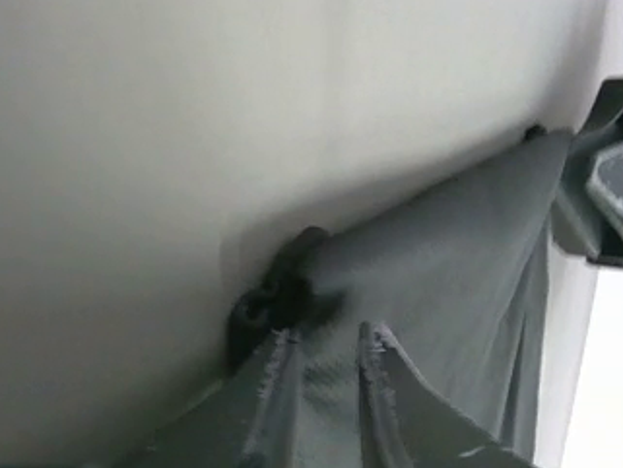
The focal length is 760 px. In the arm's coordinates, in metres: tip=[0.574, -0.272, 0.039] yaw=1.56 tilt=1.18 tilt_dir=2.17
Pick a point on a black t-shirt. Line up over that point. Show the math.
Black t-shirt: at (457, 253)
Going straight down, the gripper lands at: (265, 328)
Gap right in the picture ≈ 0.088 m
Gap up in the picture ≈ -0.009 m (measured in the arm's xy plane; from this camera angle, the point appears above the landing spot)
Picture right, in the arm's axes = (cos(yaw), sin(yaw)) = (cos(1.56), sin(1.56)) = (0.011, 1.000)
Picture up, in the arm's axes = (-sin(yaw), cos(yaw)) = (-1.000, 0.011)
Move = gap right · picture right + gap up · picture up = 0.088 · (0.011, 1.000) + (-0.009) · (-1.000, 0.011) = (0.010, 0.088) m
Target = tip + move = (0.574, -0.272) + (0.010, 0.088) = (0.584, -0.184) m
Distance to move = √(0.010² + 0.088²) = 0.089 m
Lined up already (within 0.02 m)? 0.089 ≥ 0.02, so no
